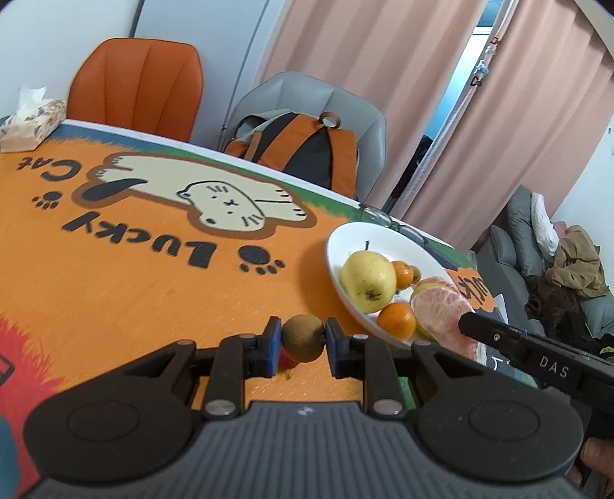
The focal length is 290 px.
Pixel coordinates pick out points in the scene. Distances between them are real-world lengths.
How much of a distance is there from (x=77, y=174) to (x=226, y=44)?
31.74 inches

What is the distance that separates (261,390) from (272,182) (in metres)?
0.345

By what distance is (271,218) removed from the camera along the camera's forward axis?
1.267 feet

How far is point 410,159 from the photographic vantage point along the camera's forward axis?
60.98 inches

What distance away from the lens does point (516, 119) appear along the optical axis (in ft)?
4.153

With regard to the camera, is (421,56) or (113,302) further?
(421,56)

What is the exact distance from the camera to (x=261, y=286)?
0.944ft

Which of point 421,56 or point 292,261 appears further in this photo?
point 421,56

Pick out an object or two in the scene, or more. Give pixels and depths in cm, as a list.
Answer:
- white plate (345,234): 35.3 cm
- worktop (115,292): 21.2 cm
- small round brown fruit (303,338): 13.6 cm

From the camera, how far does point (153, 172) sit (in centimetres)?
36.3

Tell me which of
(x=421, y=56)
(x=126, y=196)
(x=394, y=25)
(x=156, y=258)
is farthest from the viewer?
(x=421, y=56)

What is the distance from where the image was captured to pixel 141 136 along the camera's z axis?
431mm

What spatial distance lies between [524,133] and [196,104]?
1905mm

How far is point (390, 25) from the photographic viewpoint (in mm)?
1049

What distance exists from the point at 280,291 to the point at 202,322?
3.60 inches

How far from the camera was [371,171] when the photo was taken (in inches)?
30.29

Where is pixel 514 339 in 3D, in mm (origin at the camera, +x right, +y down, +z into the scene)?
(132, 53, 137)

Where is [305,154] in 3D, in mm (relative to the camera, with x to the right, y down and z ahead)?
(3, -260, 703)
